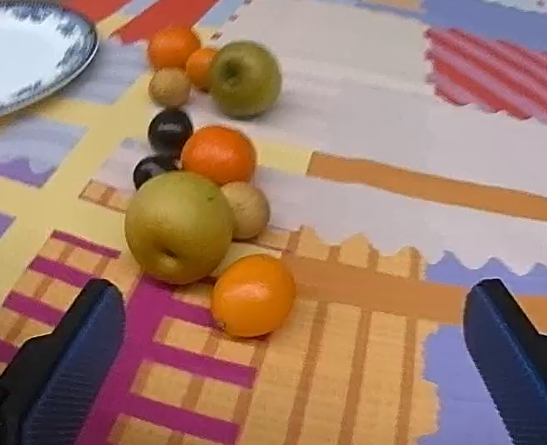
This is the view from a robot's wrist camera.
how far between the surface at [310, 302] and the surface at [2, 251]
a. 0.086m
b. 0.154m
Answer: b.
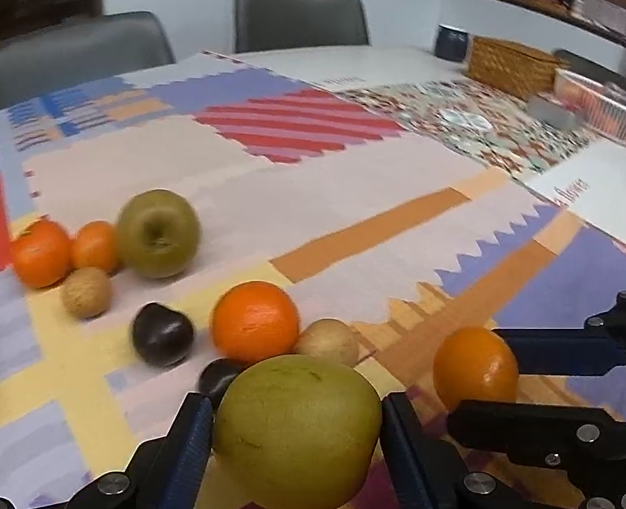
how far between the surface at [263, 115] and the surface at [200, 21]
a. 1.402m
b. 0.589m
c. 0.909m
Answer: c.
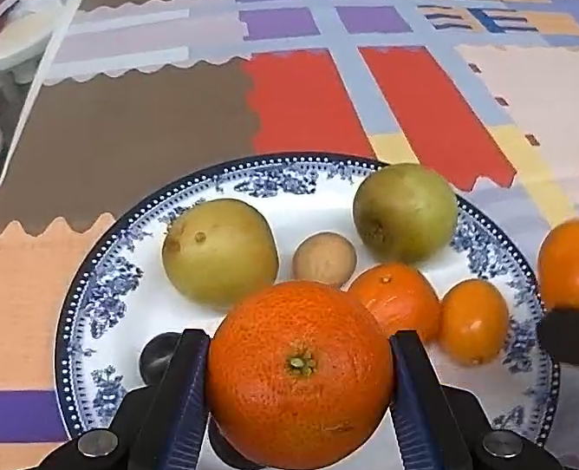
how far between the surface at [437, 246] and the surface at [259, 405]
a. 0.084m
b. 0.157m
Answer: b.
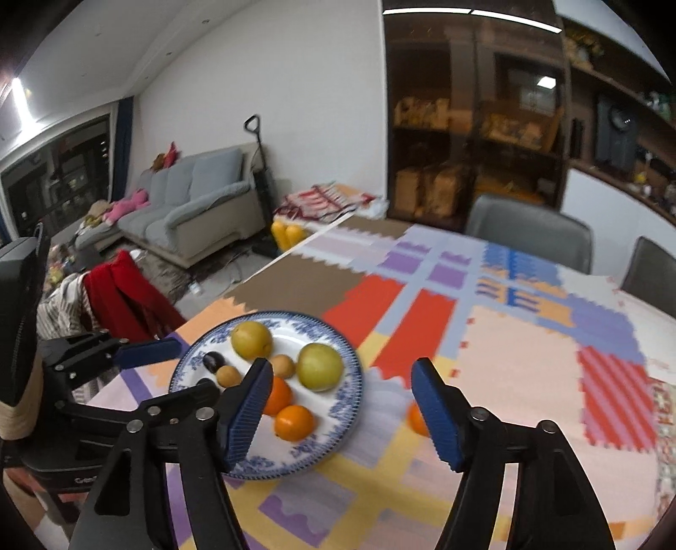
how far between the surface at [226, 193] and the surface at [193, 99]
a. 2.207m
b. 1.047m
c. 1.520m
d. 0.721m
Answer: c.
